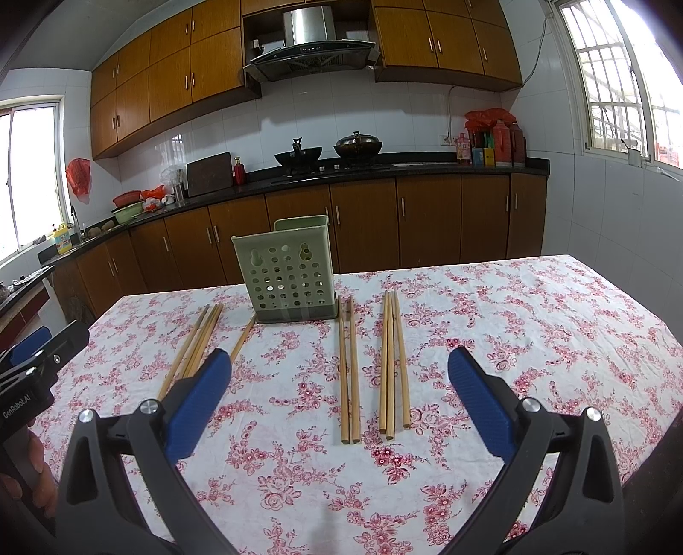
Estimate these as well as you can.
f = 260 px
The pale green perforated utensil holder at pixel (285, 278) stays put; if you carried the cloth at pixel (534, 342) there, would you move it right or left across the image?
left
To get to the trio at pixel (393, 363) in this view, which way must the cloth at pixel (534, 342) slide, left or right?
left
Quick one: in the image, is the pale green perforated utensil holder at pixel (285, 278) down or up from the trio at pixel (393, 363)?
up
Is the pale green perforated utensil holder at pixel (285, 278) too wide for gripper fingers that max out at 20 centimetres? Answer yes or no.
no
